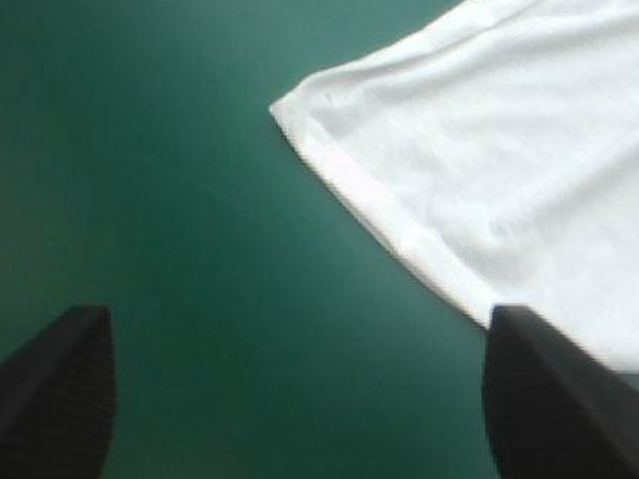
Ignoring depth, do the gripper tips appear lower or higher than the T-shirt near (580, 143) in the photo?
Lower.
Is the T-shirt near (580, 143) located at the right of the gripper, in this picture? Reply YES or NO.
YES.
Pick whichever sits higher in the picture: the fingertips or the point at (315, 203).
The point at (315, 203).
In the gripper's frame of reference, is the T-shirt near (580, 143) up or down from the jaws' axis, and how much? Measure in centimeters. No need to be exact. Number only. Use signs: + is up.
-5
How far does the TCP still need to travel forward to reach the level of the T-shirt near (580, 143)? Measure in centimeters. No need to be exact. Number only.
26
